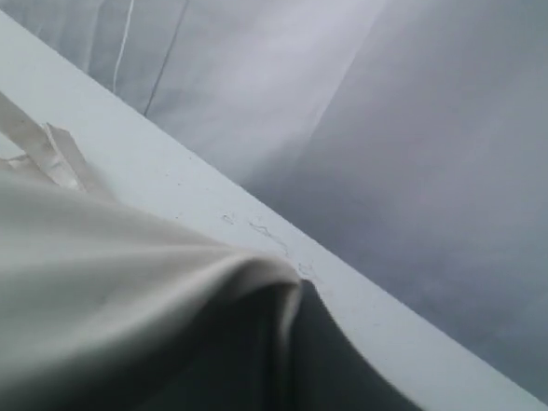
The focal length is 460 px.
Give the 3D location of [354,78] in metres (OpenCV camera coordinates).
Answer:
(0.064, -0.100, 0.360)

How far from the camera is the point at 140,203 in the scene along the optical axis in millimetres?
331

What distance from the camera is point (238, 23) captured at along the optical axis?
1.309 feet

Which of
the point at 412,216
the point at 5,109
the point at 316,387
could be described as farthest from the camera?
the point at 412,216

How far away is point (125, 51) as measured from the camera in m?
0.470

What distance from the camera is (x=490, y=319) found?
0.414 metres

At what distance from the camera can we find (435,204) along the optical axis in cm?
38.2

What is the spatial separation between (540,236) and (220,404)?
1.190ft

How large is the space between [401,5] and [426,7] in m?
0.018

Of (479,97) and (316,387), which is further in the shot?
(479,97)

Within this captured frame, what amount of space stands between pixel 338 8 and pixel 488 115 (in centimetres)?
13.6

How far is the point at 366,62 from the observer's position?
1.150 ft

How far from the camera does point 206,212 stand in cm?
35.6

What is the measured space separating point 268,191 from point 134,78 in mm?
186

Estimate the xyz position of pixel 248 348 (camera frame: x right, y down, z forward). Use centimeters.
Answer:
(-0.5, 2.6, 8.4)

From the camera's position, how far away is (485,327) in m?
0.420

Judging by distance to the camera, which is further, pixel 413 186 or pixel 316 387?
pixel 413 186

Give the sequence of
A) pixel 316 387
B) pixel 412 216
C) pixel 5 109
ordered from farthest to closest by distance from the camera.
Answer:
pixel 412 216, pixel 5 109, pixel 316 387

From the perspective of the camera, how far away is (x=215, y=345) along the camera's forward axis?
0.275 ft

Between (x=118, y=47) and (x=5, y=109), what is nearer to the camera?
(x=5, y=109)

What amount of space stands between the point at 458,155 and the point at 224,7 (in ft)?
0.770

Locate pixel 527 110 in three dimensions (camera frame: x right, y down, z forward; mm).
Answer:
(176, -66, 318)

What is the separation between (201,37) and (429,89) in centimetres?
21.3
